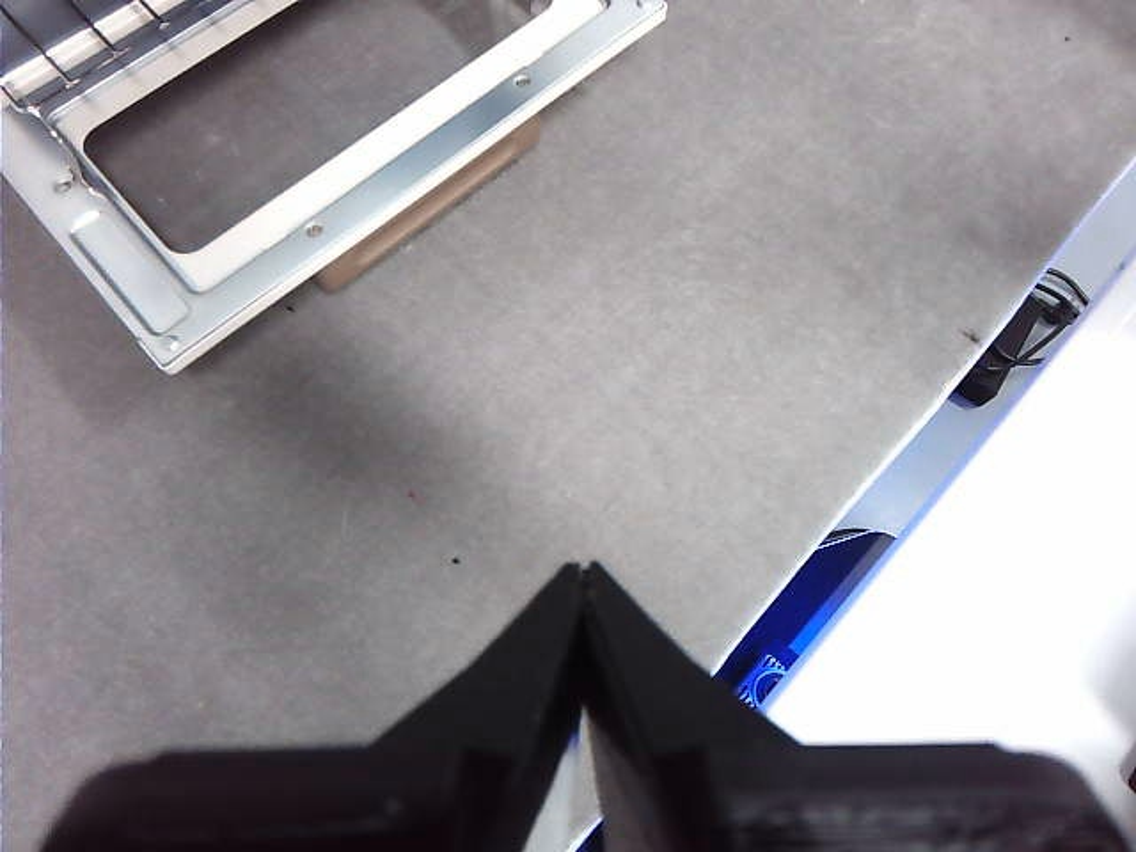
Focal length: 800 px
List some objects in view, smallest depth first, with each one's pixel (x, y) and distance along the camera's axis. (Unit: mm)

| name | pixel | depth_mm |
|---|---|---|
| white metal frame | [176, 306] | 336 |
| brown wooden block | [492, 162] | 412 |

